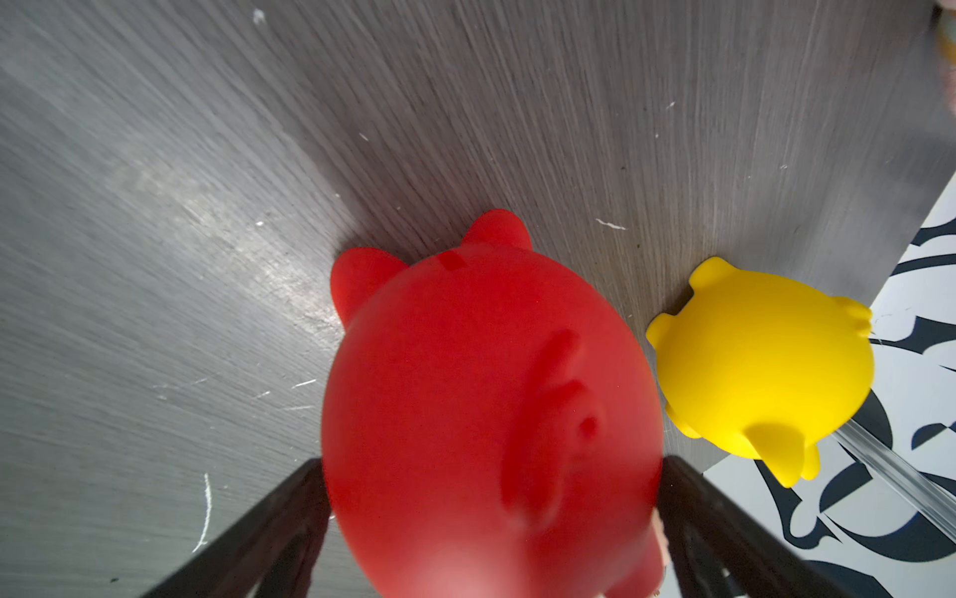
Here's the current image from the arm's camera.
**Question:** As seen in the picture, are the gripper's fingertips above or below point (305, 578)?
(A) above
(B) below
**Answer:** (A) above

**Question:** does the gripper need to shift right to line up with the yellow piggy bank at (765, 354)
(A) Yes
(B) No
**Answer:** (A) Yes

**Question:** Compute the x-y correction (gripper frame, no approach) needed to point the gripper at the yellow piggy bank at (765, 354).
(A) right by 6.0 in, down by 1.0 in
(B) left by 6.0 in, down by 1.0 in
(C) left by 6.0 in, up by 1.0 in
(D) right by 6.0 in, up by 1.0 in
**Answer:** (A) right by 6.0 in, down by 1.0 in

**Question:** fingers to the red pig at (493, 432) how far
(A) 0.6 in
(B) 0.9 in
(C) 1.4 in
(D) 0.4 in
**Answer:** (C) 1.4 in

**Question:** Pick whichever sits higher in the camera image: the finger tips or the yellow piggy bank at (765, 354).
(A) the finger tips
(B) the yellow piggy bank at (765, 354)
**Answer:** (B) the yellow piggy bank at (765, 354)

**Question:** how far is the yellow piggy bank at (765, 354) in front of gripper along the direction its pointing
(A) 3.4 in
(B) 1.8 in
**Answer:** (A) 3.4 in

